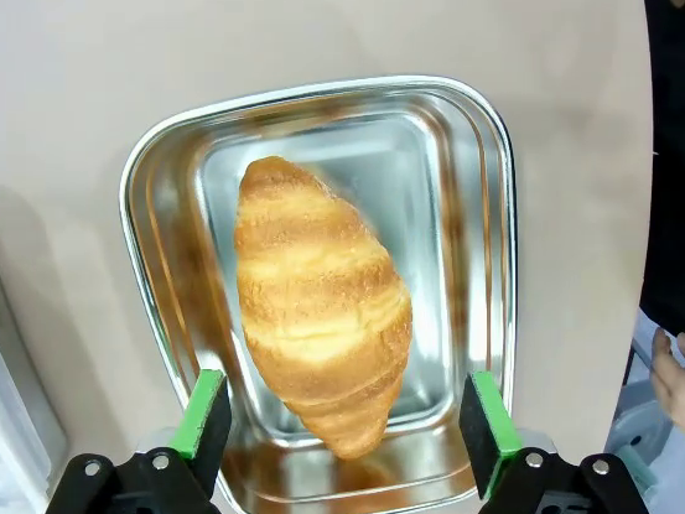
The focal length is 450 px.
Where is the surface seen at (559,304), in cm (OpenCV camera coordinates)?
(11.3, 2.5, 21.5)

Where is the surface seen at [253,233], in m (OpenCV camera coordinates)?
(-0.032, -0.008, 0.157)

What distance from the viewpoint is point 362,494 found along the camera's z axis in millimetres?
196

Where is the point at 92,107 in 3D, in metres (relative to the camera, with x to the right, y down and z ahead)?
(-0.111, -0.067, 0.169)

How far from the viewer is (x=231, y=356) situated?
20.0 centimetres

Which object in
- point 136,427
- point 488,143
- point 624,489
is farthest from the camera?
point 136,427

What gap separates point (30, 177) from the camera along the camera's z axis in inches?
6.97

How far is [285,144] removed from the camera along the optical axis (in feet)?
0.586

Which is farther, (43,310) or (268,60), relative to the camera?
(43,310)

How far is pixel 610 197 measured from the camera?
0.197 m

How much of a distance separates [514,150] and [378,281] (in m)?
0.090

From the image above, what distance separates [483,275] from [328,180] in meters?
0.075

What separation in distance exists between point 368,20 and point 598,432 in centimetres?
28.3

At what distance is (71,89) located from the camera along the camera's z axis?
6.53 inches

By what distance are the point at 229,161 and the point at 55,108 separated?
9.0 cm

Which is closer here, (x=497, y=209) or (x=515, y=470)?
(x=515, y=470)

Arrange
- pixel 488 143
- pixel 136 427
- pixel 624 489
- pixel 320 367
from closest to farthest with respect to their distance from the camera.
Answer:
pixel 624 489
pixel 488 143
pixel 320 367
pixel 136 427

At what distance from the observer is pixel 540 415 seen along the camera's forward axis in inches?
9.42

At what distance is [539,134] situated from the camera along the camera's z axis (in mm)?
185

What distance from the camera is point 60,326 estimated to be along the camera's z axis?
0.203 m

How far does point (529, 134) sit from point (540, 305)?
0.286ft

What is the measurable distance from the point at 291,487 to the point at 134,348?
0.347ft
